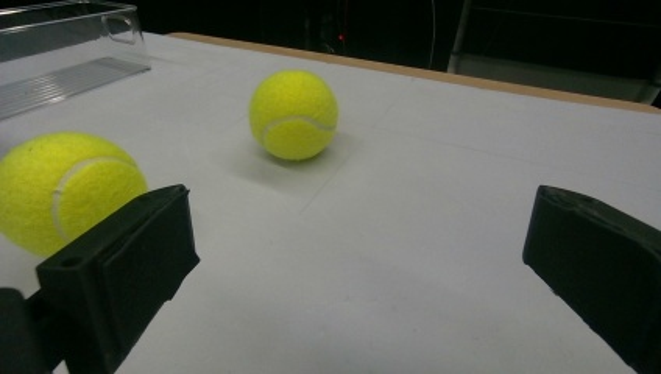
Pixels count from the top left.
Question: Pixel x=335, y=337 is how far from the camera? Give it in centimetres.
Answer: about 15.2cm

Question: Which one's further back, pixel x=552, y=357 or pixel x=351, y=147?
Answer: pixel x=351, y=147

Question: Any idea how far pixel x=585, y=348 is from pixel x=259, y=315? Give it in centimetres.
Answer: about 14.7cm

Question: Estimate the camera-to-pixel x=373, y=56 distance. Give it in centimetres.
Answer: about 173.2cm

